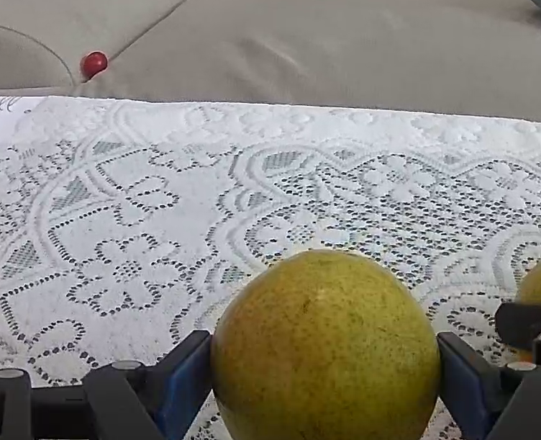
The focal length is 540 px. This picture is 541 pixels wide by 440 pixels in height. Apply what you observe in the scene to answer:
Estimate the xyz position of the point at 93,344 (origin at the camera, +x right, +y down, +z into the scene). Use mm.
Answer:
(-85, 59, 242)

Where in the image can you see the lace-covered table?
(110, 238)

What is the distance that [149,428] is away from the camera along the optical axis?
0.262 feet

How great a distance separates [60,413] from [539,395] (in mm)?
88

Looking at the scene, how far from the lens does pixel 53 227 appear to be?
12.61 inches

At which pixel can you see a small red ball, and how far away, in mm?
(94, 63), 610 mm

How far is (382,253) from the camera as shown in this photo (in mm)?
289

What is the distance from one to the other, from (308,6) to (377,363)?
64.8 cm

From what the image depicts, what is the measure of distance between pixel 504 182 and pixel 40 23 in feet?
1.880

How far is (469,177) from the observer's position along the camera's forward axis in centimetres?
34.9

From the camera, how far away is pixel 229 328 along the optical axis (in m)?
0.133

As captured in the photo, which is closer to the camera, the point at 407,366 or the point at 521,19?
the point at 407,366

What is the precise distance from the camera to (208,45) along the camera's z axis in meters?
0.589

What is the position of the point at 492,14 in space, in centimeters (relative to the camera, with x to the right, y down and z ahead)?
(29.3, -27.8, 64.1)

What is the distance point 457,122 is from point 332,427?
35.5 centimetres

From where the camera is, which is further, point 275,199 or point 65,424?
point 275,199

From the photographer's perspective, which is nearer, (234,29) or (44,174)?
(44,174)

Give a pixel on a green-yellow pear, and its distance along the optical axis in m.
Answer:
(325, 366), 0.117 m

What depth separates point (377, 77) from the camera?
504 mm

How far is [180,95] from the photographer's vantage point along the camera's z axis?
50.7 cm

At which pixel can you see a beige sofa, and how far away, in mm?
[362,21], 620 mm
